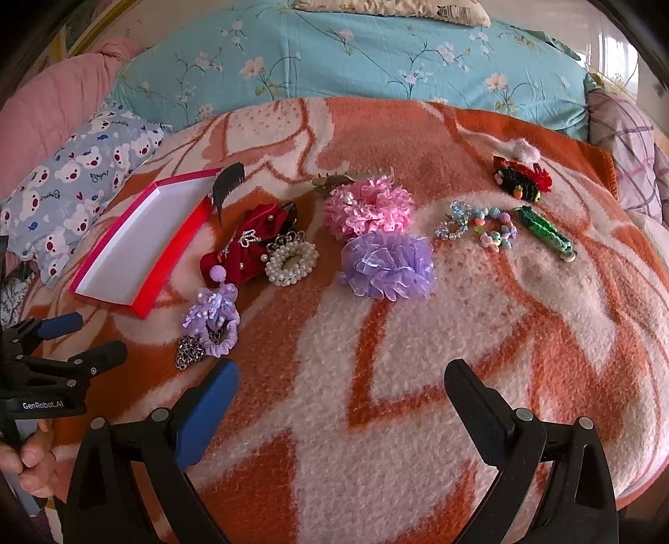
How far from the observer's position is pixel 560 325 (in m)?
0.142

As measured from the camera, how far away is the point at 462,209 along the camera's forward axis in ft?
0.847

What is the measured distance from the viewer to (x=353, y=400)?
144 millimetres

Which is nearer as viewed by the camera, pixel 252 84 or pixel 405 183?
pixel 405 183

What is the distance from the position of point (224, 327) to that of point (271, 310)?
48 millimetres

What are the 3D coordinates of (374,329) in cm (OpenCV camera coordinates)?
(2.4, 2.9, 17.5)

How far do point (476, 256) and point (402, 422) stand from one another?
0.166 metres

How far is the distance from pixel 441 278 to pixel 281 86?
568 millimetres

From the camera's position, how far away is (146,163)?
1.656 feet

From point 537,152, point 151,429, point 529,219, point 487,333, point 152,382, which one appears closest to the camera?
point 151,429

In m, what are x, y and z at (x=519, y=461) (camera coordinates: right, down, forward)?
(0.047, 0.046, 0.043)

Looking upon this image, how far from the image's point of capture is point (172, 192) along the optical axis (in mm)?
395

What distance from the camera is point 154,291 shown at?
0.233 m

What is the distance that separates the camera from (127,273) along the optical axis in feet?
0.895

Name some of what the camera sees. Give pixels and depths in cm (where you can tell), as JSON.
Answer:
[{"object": "purple scrunchie", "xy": [386, 263], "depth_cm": 17.0}, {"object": "red-black clip", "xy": [520, 178], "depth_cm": 26.7}, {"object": "pink scrunchie", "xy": [368, 207], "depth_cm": 22.8}, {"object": "green clip", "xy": [543, 232], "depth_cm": 21.3}, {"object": "floral blue quilt", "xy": [355, 54]}]

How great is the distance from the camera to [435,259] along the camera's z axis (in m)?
0.222

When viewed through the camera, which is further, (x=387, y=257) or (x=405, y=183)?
(x=405, y=183)

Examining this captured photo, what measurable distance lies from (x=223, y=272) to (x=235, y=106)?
52.3 centimetres
